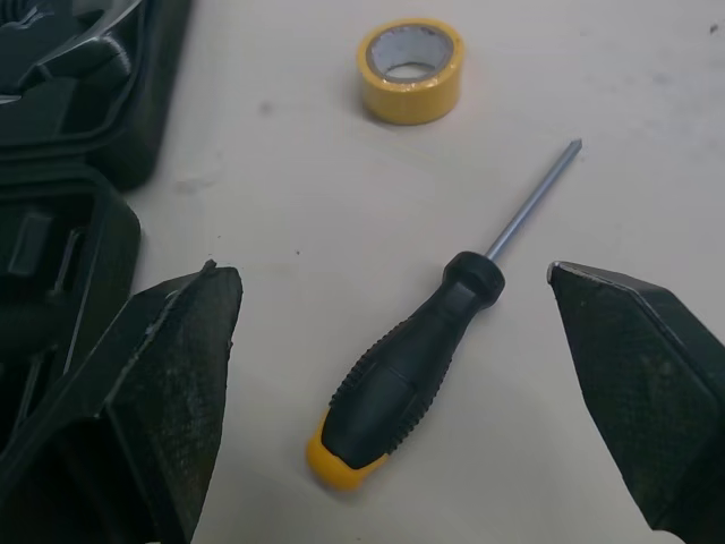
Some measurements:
Work out how far the screwdriver at [395, 368] is from the camera's viewpoint. Use meters. Number only.
0.127
Depth-wise, the spot at pixel [178, 355] or the spot at pixel [141, 256]: which comes first?
spot at pixel [178, 355]
Depth to the spot at pixel [160, 215], please. Use meters. Number only.
0.187
Say how far the spot at pixel [171, 213] is from the screwdriver at [395, 368]. Use meters. Number only.
0.120
Is the spot at pixel [171, 213] less than 0.078 m away from where the picture was taken?
no
Between the spot at pixel [49, 268] and the spot at pixel [310, 365], which is at greater depth?
spot at pixel [49, 268]
